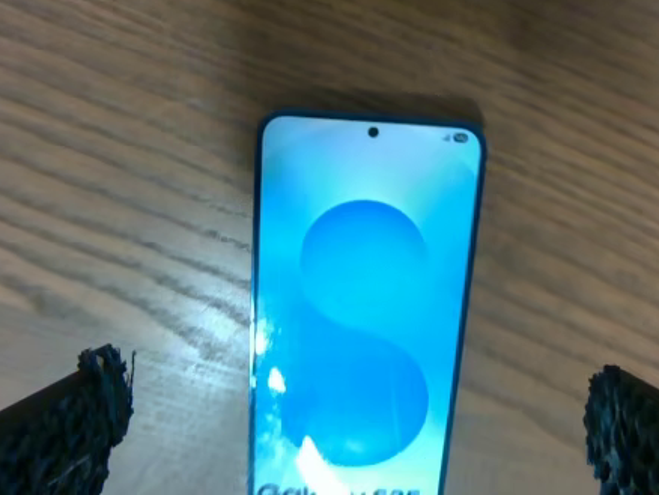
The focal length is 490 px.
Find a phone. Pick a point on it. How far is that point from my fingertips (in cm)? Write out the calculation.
Where the fingertips would meet: at (352, 397), depth ≈ 9.5 cm
Phone: at (369, 179), depth ≈ 16.1 cm
Forward = object depth − fingertip depth = 16.1 − 9.5 = 6.6 cm
Right of the fingertips ≈ 0.5 cm
Down from the fingertips ≈ -4.8 cm
Distance = √(forward² + right² + down²) = √(6.6² + 0.5² + (-4.8)²) = 8.2 cm
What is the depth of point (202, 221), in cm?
17.1
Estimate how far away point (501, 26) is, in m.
0.162
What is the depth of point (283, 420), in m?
0.179
